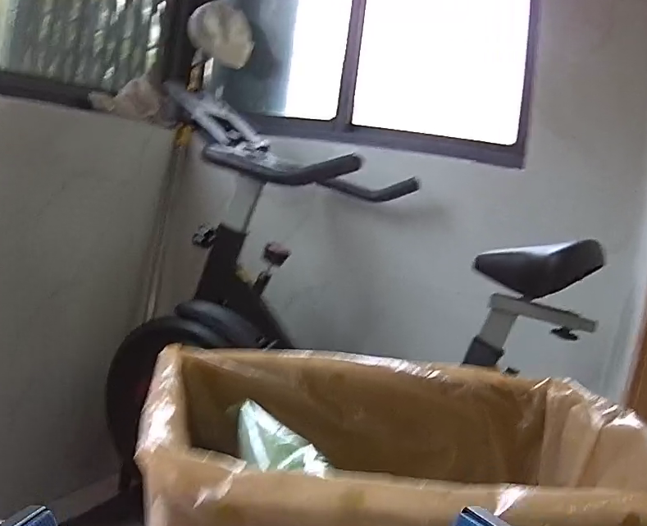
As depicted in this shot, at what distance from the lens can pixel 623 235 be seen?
116.2 centimetres

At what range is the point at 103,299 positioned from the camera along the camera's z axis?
1.328m

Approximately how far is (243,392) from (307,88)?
135.4cm

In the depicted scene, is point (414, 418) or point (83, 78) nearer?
point (414, 418)

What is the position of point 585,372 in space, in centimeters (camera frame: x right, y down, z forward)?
(55.2, 21.2, 117.0)

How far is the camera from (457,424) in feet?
1.205

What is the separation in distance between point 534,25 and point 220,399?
1246mm

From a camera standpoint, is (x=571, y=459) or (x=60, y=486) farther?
(x=60, y=486)

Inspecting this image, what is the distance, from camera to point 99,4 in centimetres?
146.0

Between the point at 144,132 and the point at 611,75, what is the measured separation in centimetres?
106.8

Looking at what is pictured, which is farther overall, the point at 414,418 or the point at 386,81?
the point at 386,81

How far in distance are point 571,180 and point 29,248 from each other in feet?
3.738

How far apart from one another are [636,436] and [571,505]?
0.139 metres

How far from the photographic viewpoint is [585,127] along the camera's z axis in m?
1.206

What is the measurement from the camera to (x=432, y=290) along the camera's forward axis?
4.523ft

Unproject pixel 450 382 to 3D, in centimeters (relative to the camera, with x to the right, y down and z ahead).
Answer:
(8.2, 7.5, 37.9)

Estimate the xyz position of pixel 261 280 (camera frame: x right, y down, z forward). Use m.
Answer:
(-0.131, 0.036, 1.297)

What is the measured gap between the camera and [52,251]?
1.187m

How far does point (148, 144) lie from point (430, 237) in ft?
2.285

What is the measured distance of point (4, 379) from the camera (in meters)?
1.092

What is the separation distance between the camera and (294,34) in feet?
5.246
